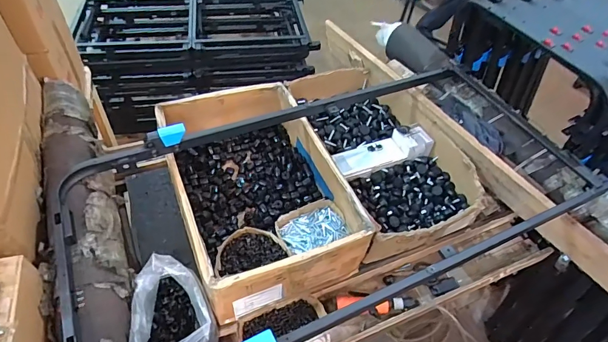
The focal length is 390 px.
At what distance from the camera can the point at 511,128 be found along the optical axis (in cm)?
100.7

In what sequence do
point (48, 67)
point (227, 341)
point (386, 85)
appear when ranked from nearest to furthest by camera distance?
point (227, 341) < point (48, 67) < point (386, 85)

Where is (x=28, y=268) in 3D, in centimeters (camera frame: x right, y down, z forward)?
(-42.6, 15.1, 59.7)

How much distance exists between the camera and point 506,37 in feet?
4.392

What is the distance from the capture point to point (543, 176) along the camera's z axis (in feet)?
3.133

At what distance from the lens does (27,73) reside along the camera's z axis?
2.901 ft

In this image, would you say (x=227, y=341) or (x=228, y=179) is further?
(x=228, y=179)

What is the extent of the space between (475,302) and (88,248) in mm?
1508

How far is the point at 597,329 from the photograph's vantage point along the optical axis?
1277mm

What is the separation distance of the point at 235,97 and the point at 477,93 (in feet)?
2.226

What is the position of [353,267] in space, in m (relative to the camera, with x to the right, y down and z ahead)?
(0.111, 0.217, 0.867)

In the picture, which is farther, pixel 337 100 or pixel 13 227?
pixel 337 100

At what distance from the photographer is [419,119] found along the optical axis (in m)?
1.126

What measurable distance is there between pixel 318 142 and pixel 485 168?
0.453 metres

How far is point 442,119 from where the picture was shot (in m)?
1.062

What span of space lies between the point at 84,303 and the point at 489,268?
92.0 centimetres

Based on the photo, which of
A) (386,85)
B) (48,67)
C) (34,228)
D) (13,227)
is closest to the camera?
(13,227)

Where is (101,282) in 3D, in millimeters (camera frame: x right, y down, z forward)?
(-345, 191, 659)

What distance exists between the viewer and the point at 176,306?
2.487 ft

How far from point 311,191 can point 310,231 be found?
0.148 metres

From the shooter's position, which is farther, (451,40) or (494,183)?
(451,40)

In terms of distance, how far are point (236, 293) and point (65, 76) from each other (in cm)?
82.1

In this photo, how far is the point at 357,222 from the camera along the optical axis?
2.783 feet
